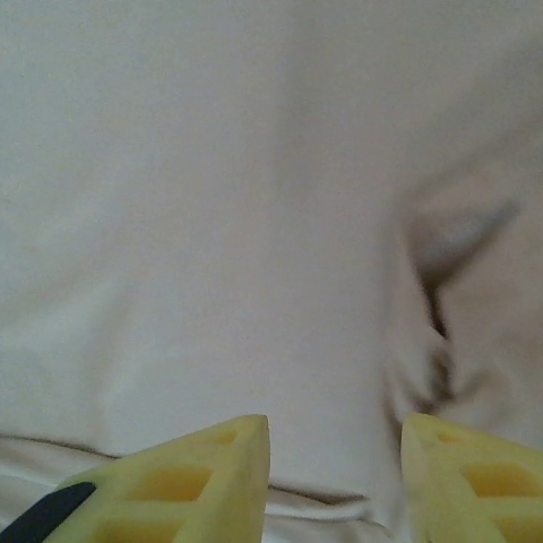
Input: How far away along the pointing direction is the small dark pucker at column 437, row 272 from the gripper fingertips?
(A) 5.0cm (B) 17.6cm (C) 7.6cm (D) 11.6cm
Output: (A) 5.0cm
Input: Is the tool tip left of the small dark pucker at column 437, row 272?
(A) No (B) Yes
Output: (B) Yes
